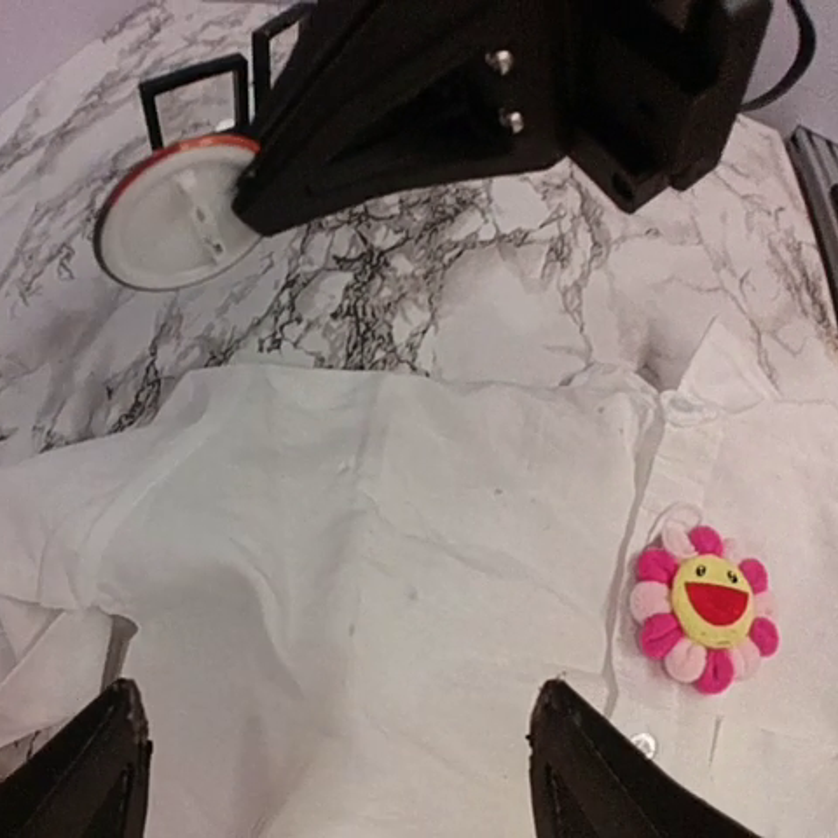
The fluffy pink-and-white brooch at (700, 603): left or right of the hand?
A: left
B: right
B
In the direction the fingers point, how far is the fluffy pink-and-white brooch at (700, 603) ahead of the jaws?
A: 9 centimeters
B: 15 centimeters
A
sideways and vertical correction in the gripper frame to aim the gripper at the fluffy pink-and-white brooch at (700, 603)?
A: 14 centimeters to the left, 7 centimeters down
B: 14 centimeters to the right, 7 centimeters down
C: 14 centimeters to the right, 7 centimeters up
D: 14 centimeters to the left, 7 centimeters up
B
